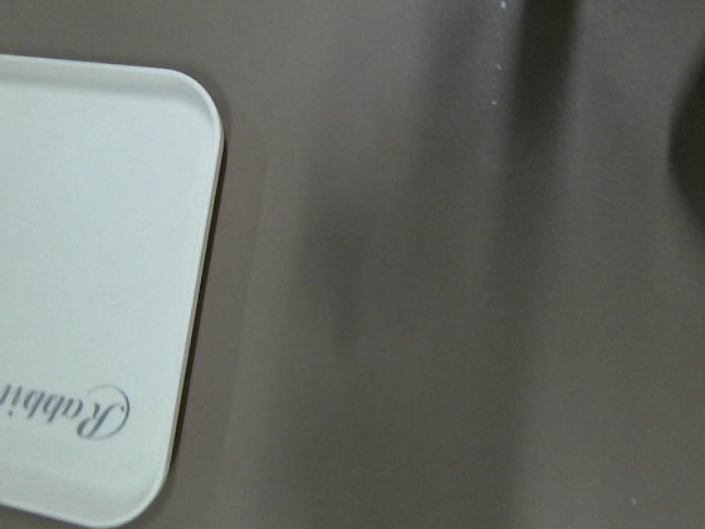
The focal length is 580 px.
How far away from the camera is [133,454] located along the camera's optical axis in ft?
0.949

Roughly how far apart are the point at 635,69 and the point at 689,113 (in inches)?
1.21

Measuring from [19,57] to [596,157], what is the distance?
30.2 cm

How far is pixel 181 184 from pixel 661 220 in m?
0.227

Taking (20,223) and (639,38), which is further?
(20,223)

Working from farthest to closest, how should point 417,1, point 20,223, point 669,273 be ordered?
point 20,223 > point 417,1 > point 669,273

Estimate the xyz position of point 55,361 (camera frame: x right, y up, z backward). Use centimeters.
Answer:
(-15.2, -5.0, -30.2)

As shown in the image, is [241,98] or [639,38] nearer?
[639,38]

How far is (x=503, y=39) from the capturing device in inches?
10.70

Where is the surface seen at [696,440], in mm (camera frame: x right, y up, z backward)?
(146, -75, -241)

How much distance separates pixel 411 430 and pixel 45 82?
264 millimetres

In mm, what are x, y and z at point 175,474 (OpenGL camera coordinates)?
(-86, -103, -285)

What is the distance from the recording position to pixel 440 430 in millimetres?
262

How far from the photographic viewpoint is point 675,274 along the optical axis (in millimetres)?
249

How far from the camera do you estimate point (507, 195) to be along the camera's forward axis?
0.265m

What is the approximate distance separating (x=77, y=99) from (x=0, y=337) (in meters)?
0.132

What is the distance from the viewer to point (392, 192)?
276 millimetres

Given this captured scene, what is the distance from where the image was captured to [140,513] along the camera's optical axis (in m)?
0.286

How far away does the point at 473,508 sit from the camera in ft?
0.842

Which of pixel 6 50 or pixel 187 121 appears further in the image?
pixel 6 50

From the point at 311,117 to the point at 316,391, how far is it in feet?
0.436

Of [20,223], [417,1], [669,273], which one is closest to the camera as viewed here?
[669,273]

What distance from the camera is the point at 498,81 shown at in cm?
27.1
